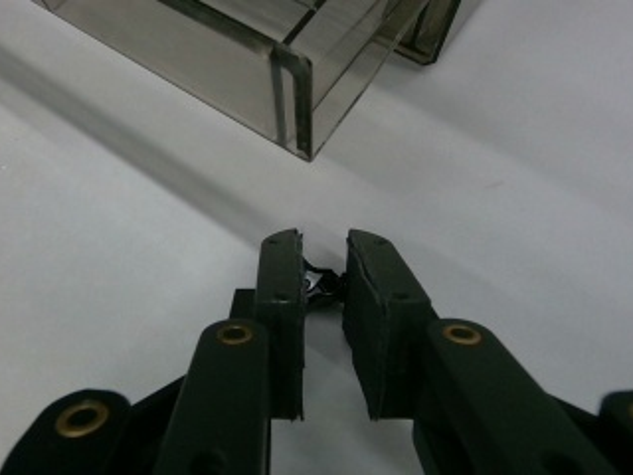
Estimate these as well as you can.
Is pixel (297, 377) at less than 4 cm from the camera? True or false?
False.
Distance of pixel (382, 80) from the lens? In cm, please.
14.2 cm.
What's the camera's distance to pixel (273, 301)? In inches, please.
2.8 in.
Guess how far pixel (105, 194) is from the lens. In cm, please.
12.1 cm.
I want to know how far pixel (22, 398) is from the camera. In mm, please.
98 mm.
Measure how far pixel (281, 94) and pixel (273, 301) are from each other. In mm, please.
35 mm.
